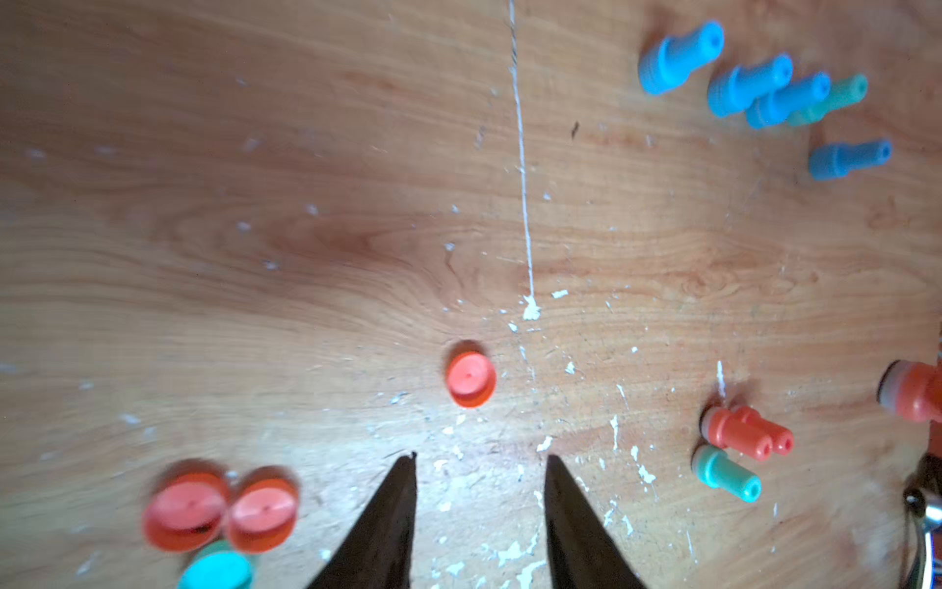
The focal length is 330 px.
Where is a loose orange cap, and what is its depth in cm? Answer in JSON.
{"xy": [469, 380], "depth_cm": 17.5}
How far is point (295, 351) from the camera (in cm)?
14.7
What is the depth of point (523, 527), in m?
0.195
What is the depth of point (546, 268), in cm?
19.0
